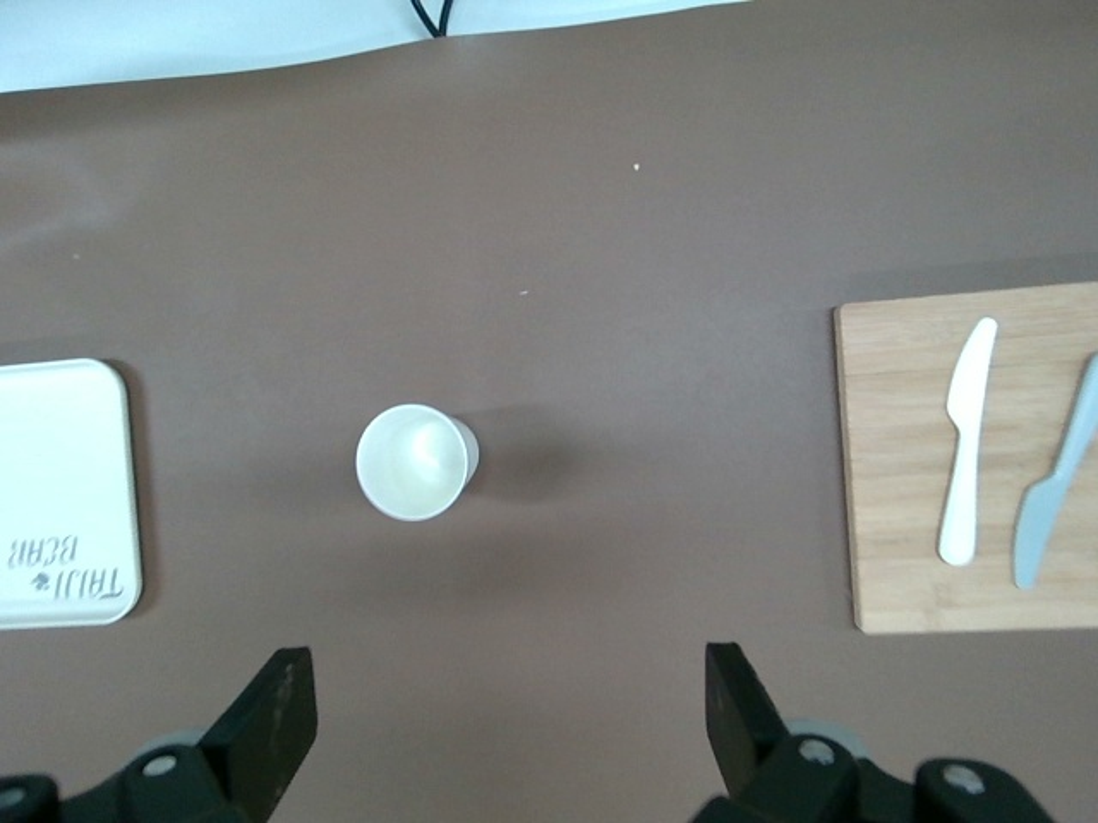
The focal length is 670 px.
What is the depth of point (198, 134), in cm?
54.0
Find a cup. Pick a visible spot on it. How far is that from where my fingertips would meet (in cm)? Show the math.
Where the fingertips would meet: at (509, 655), depth ≈ 16.4 cm
Cup: at (417, 458), depth ≈ 48.5 cm
Forward = object depth - fingertip depth = 48.5 - 16.4 = 32.1 cm
Right of the fingertips ≈ -8.8 cm
Down from the fingertips ≈ -2.7 cm
Total distance = sqrt(forward^2 + right^2 + down^2) = sqrt(32.1^2 + (-8.8)^2 + (-2.7)^2) = 33.4 cm
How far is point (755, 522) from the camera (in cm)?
49.5
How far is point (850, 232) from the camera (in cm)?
48.3
